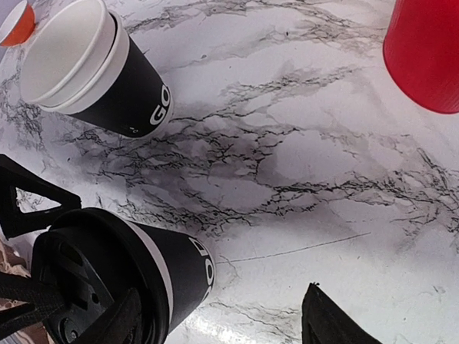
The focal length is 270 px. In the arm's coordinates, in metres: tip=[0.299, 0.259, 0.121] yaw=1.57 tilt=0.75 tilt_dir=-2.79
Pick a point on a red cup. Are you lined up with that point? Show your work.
Red cup: at (427, 41)
Going straight down, the gripper lands at: (263, 268)
Gap right in the picture ≈ 0.133 m
Gap up in the picture ≈ 0.138 m
Picture right, in the arm's axes = (cos(yaw), sin(yaw)) = (cos(1.57), sin(1.57)) = (0.001, 1.000)
Picture up, in the arm's axes = (-sin(yaw), cos(yaw)) = (-1.000, 0.001)
Move = gap right × picture right + gap up × picture up = 0.133 × (0.001, 1.000) + 0.138 × (-1.000, 0.001) = (-0.138, 0.133) m
Target = tip + move = (0.299, 0.259) + (-0.138, 0.133) = (0.161, 0.392) m
Distance to move = √((-0.138)² + 0.133²) = 0.192 m
Lined up (within 0.02 m)? 0.192 ≥ 0.02, so no
